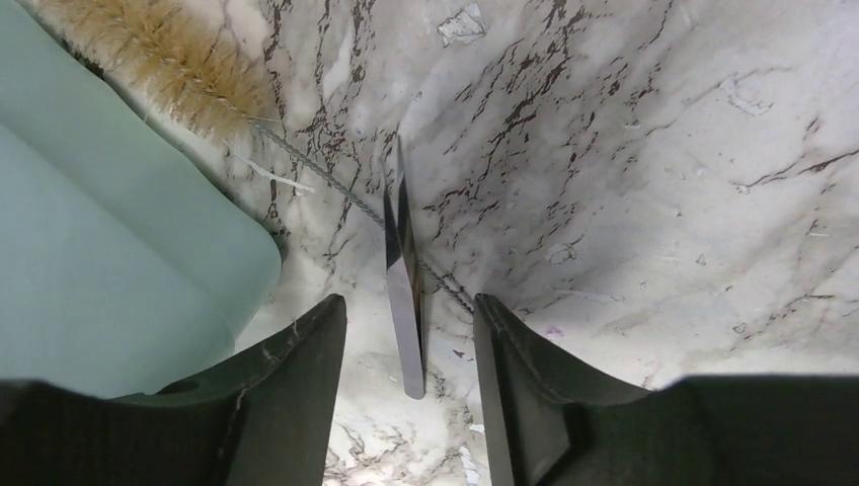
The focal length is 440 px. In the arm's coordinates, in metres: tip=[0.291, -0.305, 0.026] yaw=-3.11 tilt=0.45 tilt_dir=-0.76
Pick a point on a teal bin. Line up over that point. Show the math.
Teal bin: at (141, 265)
Going straight down, the gripper lands at: (415, 297)
Error right in the image: about -0.059 m
Error up in the image: about 0.030 m
Image right, in the arm's axes = (cos(yaw), sin(yaw)) = (cos(-3.11), sin(-3.11)) = (-1.000, -0.032)
Image up, in the arm's axes = (-sin(yaw), cos(yaw)) = (0.032, -1.000)
Move = error right * image right + error up * image up = -0.059 * (-1.000, -0.032) + 0.030 * (0.032, -1.000) = (0.060, -0.028) m
New position = tip + move = (0.291, -0.305) + (0.060, -0.028) = (0.351, -0.333) m
Length of the move = sqrt(0.060^2 + (-0.028)^2) = 0.066 m
Lined up already (within 0.02 m)? 0.066 >= 0.02, so no
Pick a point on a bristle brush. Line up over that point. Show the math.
Bristle brush: at (141, 37)
Going straight down, the gripper lands at: (415, 297)
Error right in the image: about -0.085 m
Error up in the image: about 0.079 m
Image right, in the arm's axes = (cos(yaw), sin(yaw)) = (cos(-3.11), sin(-3.11)) = (-1.000, -0.032)
Image up, in the arm's axes = (-sin(yaw), cos(yaw)) = (0.032, -1.000)
Move = error right * image right + error up * image up = -0.085 * (-1.000, -0.032) + 0.079 * (0.032, -1.000) = (0.088, -0.076) m
New position = tip + move = (0.291, -0.305) + (0.088, -0.076) = (0.379, -0.381) m
Length of the move = sqrt(0.088^2 + (-0.076)^2) = 0.116 m
Lined up already (within 0.02 m)? 0.116 >= 0.02, so no
